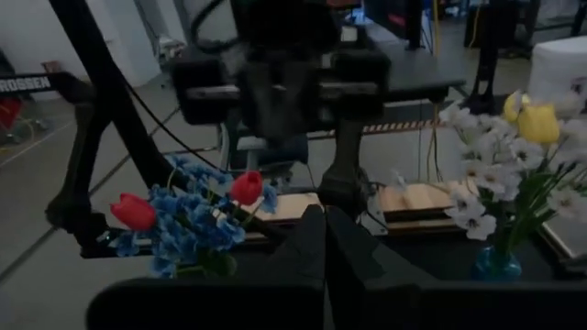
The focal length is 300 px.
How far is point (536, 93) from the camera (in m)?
2.297
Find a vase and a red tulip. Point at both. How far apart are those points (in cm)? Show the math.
Vase: pixel (496, 267), depth ≈ 44.0 cm
Red tulip: pixel (133, 211), depth ≈ 30.8 cm
Gap across the image ≈ 48.1 cm
Depth gap = 44.0 - 30.8 = 13.2 cm
Straight-line distance = √(gap across the image² + depth gap²) = √(48.1² + 13.2²) = 49.9 cm
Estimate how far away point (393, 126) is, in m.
2.765
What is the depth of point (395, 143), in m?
2.475
